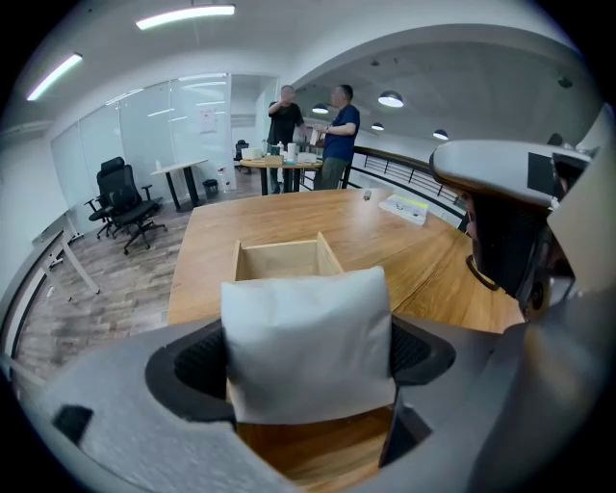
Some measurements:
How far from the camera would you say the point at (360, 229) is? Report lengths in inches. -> About 15.2 inches
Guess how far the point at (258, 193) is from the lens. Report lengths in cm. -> About 284.3 centimeters
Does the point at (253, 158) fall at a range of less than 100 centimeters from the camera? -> Nope
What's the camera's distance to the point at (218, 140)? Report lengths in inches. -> About 85.0 inches
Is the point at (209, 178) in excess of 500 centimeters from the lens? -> Nope
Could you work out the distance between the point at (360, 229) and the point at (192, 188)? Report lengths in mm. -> About 2776 millimeters
